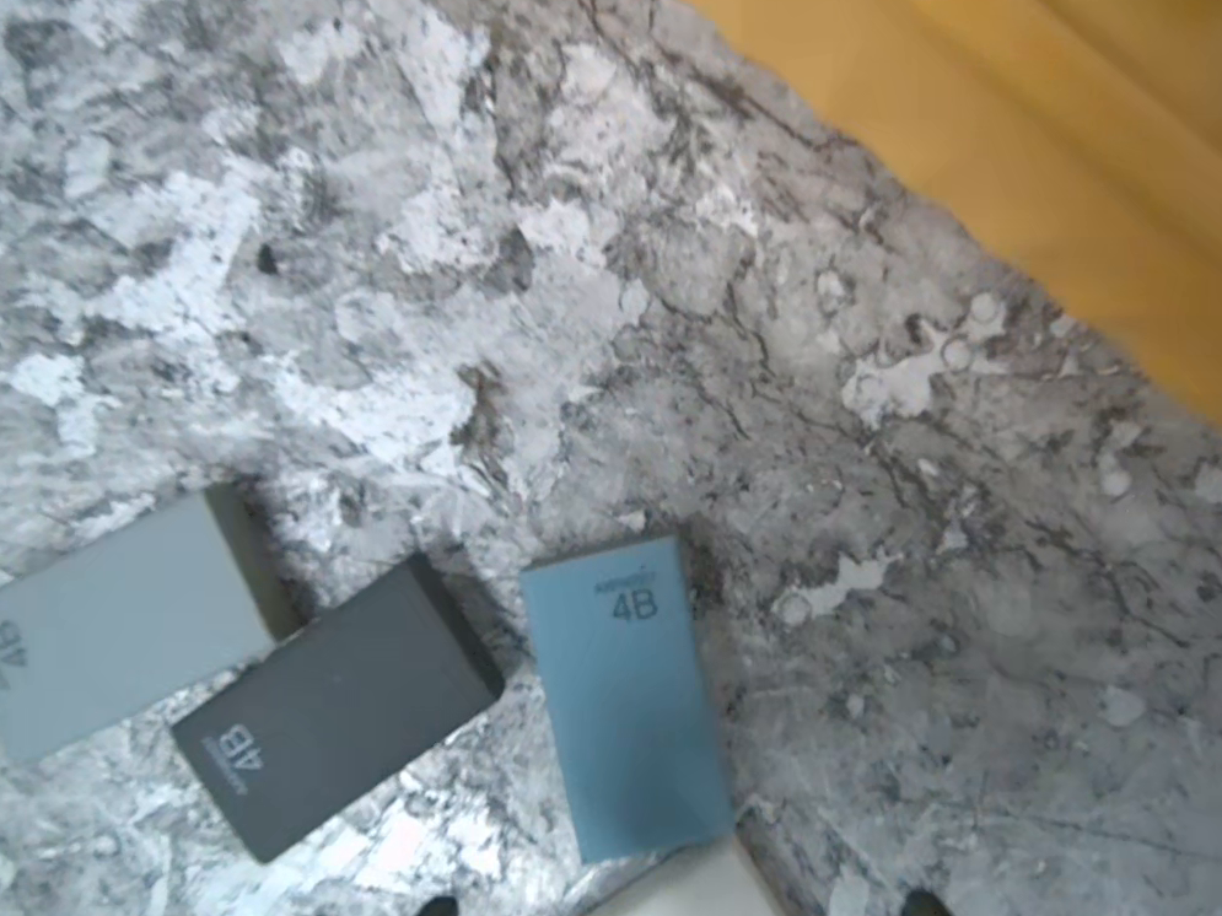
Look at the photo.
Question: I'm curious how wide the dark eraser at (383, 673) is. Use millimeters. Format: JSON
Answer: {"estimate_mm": 25}

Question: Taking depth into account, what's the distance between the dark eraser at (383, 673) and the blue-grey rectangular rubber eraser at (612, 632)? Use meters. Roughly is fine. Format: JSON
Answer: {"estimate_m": 0.04}

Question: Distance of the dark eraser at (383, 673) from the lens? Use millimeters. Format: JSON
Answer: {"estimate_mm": 126}

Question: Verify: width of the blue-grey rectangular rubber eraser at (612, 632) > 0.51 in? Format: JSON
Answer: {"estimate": true}

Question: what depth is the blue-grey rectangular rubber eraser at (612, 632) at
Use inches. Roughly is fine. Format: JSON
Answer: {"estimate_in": 5}

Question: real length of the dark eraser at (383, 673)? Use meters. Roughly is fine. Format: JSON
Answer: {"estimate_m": 0.05}

